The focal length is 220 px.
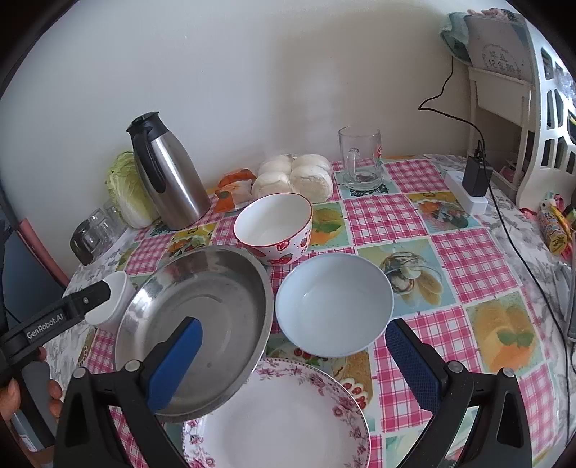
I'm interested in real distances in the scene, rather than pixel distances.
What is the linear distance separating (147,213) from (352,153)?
1.645 ft

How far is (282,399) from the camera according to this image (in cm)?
18.7

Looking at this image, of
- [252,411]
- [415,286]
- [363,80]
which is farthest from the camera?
[363,80]

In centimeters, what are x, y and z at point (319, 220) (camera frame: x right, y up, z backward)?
(4.6, 5.6, -36.7)

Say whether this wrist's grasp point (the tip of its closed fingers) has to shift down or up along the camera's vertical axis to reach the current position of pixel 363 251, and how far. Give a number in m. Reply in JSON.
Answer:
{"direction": "up", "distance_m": 0.040}

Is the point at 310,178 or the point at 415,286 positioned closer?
the point at 415,286

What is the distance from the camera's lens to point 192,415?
0.446 feet

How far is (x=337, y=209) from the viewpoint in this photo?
0.38 m

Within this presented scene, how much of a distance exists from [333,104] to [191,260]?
1.563ft

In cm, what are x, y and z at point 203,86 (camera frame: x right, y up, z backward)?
(-21.8, 41.3, -39.8)

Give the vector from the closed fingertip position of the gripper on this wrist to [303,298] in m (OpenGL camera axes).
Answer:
(0.012, -0.012, -0.108)

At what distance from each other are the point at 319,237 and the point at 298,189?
10.3 centimetres

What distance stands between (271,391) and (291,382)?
0.02 metres

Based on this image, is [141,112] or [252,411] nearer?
[252,411]

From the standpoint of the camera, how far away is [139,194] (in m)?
0.44

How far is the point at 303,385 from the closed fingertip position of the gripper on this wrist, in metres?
0.11

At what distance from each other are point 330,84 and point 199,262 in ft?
1.60

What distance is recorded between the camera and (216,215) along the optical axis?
0.46 meters

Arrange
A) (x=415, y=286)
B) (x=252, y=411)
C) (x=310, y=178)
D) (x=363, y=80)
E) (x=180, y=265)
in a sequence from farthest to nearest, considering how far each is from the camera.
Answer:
(x=363, y=80) > (x=310, y=178) > (x=180, y=265) > (x=415, y=286) > (x=252, y=411)

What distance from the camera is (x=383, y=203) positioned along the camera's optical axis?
1.193ft

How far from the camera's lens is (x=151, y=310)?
0.27m

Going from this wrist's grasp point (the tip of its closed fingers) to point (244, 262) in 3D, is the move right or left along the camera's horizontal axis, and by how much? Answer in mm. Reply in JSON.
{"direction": "left", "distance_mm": 57}

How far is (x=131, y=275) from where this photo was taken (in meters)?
0.39

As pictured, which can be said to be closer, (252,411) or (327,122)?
(252,411)

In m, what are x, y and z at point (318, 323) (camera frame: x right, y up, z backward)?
(0.027, -0.072, -0.221)

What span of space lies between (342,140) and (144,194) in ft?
1.55

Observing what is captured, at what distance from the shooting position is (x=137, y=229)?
0.54 meters
